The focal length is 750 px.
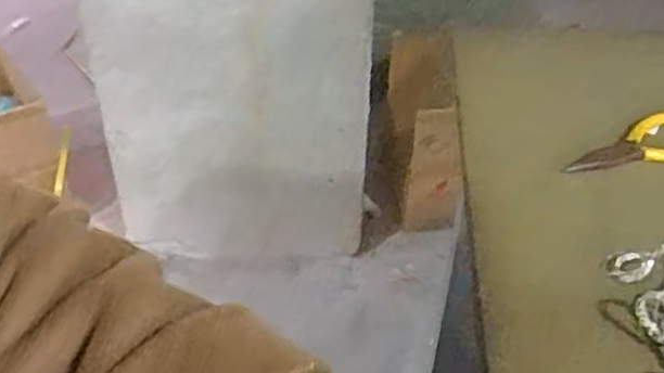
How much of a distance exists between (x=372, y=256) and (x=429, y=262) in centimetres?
10.9

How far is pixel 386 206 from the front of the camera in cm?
154.9

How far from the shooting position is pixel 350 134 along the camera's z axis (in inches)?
47.73

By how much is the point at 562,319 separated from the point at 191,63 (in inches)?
34.20

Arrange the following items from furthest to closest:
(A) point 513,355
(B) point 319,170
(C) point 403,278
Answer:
1. (C) point 403,278
2. (B) point 319,170
3. (A) point 513,355

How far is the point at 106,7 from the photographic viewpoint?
1096 millimetres

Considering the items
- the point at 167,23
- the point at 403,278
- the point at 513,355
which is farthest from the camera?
the point at 403,278

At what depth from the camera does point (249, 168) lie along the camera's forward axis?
129.6 cm

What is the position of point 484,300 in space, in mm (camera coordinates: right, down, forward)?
(87, 65, 423)

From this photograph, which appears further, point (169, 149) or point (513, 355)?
point (169, 149)

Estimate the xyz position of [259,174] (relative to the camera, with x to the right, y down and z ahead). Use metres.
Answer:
(-0.126, -0.021, 1.298)

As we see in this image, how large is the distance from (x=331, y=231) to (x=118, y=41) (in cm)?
48.0

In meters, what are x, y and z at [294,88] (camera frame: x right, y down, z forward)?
(-0.059, -0.153, 1.170)

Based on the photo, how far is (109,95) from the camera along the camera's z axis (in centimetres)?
125.4

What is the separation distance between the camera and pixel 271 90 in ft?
3.869

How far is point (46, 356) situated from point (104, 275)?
34 mm

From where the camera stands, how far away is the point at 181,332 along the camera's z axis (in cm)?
26.3

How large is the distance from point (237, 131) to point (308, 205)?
0.183 m

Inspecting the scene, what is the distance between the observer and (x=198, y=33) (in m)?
1.119

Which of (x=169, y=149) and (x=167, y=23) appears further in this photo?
(x=169, y=149)

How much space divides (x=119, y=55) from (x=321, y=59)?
0.327 meters

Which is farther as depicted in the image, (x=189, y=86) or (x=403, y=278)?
(x=403, y=278)

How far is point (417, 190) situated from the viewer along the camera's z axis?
1418mm
